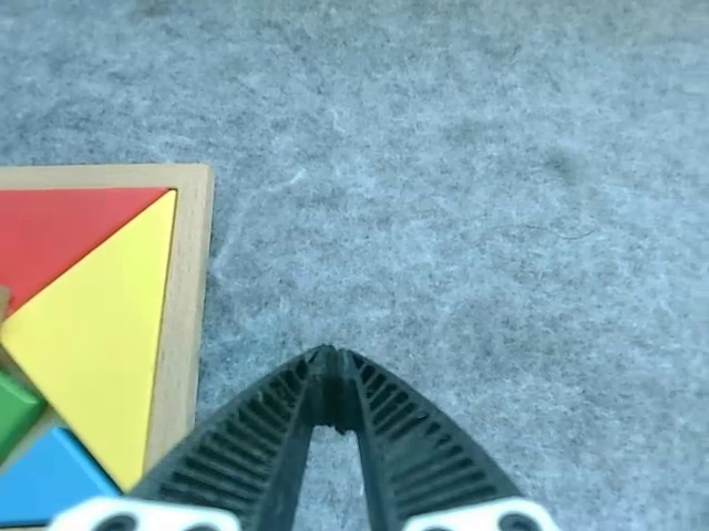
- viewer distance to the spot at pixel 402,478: 0.08 meters
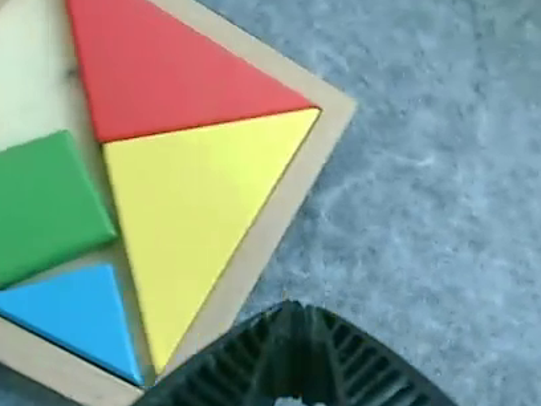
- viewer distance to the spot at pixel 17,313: 0.16 meters
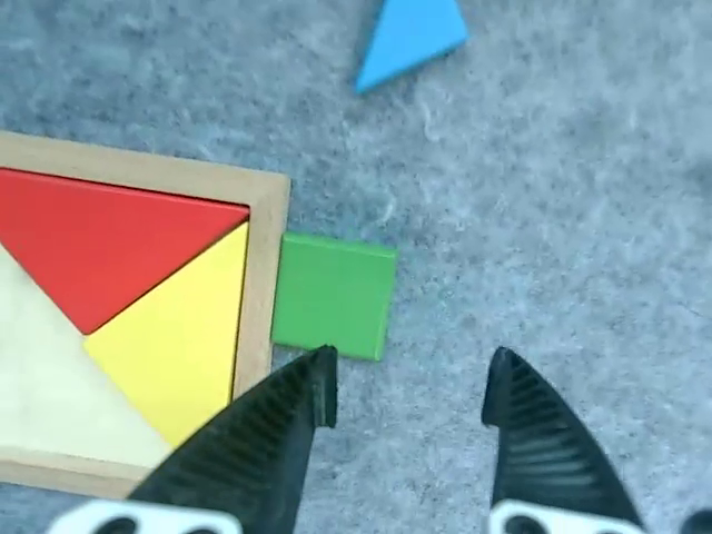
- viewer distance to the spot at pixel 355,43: 0.14 meters
